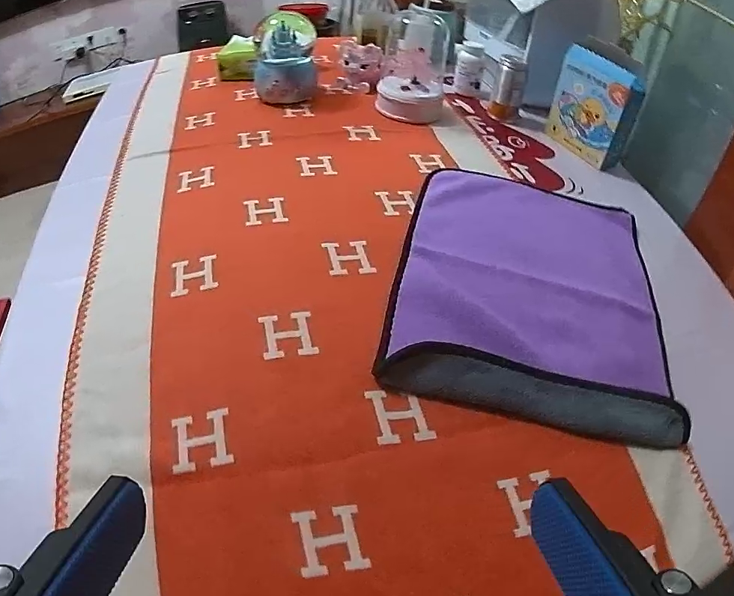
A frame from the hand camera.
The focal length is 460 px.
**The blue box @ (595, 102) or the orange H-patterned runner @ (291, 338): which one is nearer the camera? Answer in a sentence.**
Comparing how far the blue box @ (595, 102) and the orange H-patterned runner @ (291, 338) are from the camera, the nearer is the orange H-patterned runner.

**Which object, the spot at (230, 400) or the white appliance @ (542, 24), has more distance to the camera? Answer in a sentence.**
Comparing the white appliance @ (542, 24) and the spot at (230, 400), the more distant object is the white appliance @ (542, 24).

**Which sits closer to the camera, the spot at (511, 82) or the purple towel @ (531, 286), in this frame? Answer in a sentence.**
Looking at the spot at (511, 82) and the purple towel @ (531, 286), the camera sits closer to the purple towel @ (531, 286).

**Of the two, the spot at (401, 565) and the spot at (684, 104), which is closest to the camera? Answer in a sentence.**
Out of the spot at (401, 565) and the spot at (684, 104), closest to the camera is the spot at (401, 565).

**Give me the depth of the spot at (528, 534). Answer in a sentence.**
The distance from the camera to the spot at (528, 534) comes out to 28cm.

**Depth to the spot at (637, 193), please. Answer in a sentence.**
The distance from the camera to the spot at (637, 193) is 64cm.

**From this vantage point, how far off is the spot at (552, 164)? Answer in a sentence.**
By my estimate, the spot at (552, 164) is 65cm from the camera.

